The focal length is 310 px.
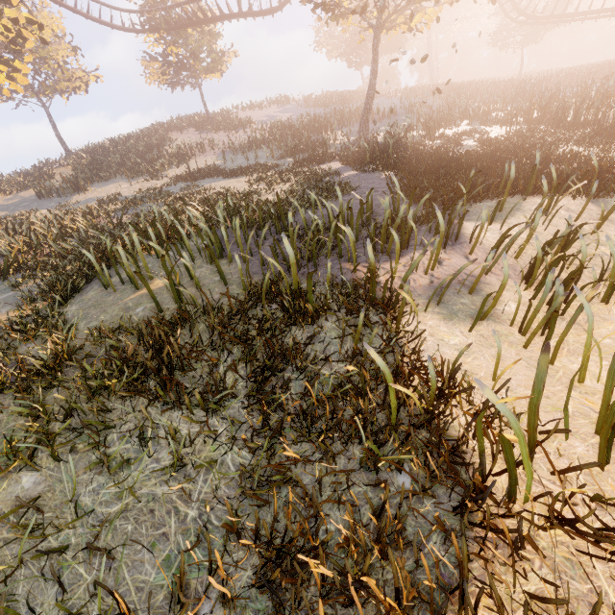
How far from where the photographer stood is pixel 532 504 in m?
2.18

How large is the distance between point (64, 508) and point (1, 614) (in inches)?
27.9

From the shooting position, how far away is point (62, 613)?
2248mm

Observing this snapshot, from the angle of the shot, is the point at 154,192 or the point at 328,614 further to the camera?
the point at 154,192

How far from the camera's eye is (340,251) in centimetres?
605

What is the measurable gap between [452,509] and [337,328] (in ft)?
8.25

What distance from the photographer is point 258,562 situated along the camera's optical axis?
244 centimetres

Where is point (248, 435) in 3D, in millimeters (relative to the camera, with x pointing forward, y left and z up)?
(3193, 614, -1332)

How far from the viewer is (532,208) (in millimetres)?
7520

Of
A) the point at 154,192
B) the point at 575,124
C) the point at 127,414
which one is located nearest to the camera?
the point at 127,414

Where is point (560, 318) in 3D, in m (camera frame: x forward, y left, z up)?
(4.70, -3.87, -0.17)

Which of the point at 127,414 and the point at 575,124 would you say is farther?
the point at 575,124

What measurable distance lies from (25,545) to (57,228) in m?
12.5

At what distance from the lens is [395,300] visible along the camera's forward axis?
4.48 meters

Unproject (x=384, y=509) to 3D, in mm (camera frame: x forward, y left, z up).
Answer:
(2461, -619, -1619)

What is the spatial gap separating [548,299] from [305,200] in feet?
25.5

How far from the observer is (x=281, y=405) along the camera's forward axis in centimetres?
334

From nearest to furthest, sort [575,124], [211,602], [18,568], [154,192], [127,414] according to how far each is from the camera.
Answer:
[211,602] < [18,568] < [127,414] < [575,124] < [154,192]

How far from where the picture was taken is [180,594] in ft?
7.06

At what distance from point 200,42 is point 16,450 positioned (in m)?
38.7

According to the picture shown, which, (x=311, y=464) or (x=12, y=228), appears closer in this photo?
(x=311, y=464)

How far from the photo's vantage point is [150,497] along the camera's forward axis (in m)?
2.79

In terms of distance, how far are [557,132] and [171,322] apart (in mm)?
18127
